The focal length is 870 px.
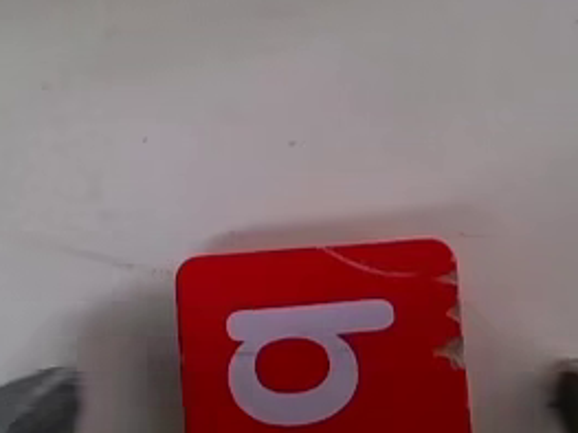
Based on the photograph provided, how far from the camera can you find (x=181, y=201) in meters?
0.102

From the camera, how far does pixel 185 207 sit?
102 mm

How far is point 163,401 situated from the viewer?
0.315 feet

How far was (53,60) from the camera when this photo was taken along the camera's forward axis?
10.6 cm

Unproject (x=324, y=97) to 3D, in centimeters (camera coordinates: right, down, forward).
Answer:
(0.4, -1.4, 10.4)

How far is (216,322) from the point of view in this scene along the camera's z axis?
3.73 inches

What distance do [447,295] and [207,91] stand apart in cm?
3.7

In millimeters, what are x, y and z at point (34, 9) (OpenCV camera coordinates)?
(-31, -25, 107)

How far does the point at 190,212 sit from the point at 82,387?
24mm

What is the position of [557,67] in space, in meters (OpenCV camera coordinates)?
(0.031, -0.017, 0.106)

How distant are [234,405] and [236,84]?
0.038m

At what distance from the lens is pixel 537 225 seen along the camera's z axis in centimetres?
10.1

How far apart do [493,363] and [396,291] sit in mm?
14

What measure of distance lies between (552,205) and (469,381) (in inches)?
0.88

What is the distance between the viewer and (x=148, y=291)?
0.100 metres

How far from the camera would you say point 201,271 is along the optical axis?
0.097 metres

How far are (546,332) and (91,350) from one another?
2.04 inches

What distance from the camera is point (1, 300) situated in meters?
0.099
